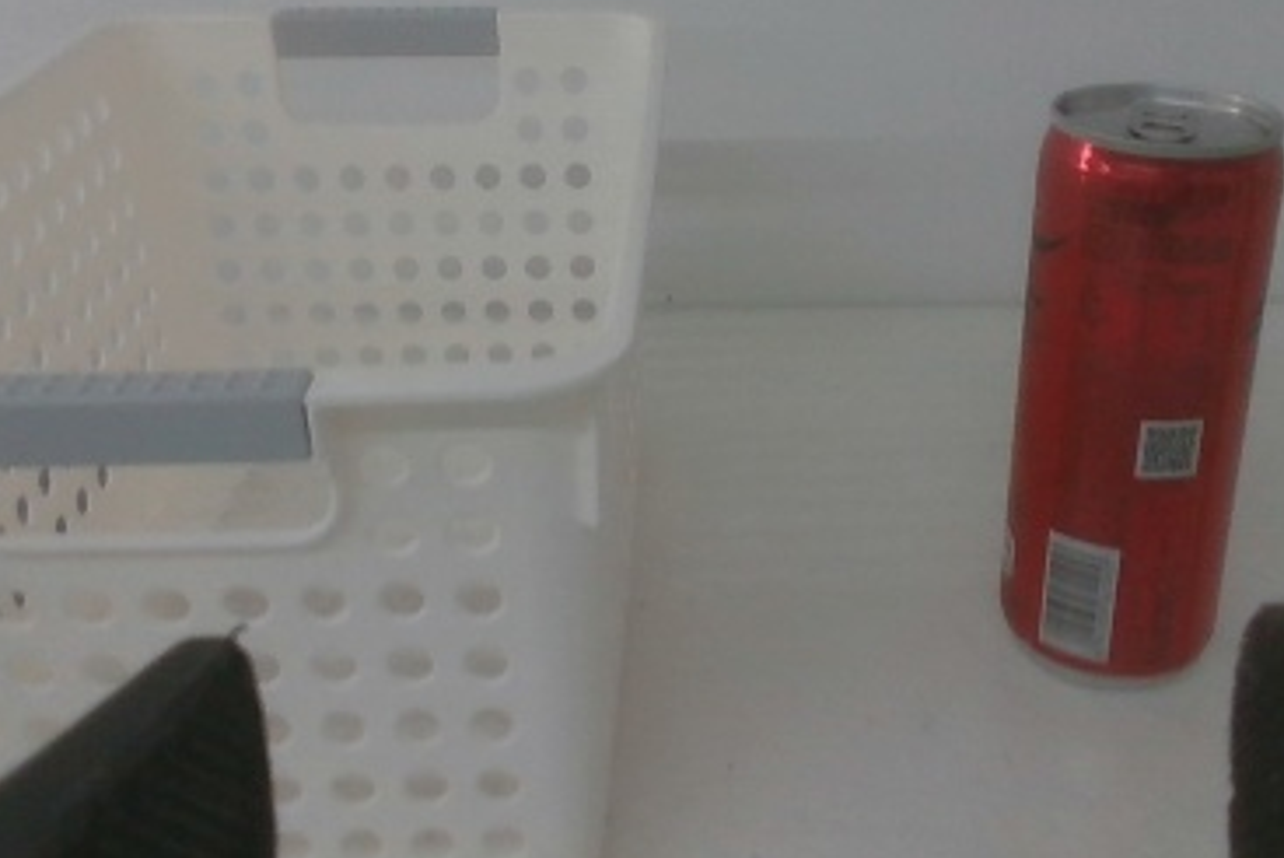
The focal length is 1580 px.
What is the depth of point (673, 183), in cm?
63.3
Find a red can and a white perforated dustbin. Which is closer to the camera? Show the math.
Red can: pixel (1145, 383), depth: about 36.4 cm
White perforated dustbin: pixel (176, 453), depth: about 26.8 cm
Compare the depths: 26.8 < 36.4
Closer to the camera: white perforated dustbin
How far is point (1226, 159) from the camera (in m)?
0.338
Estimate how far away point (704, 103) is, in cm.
61.8
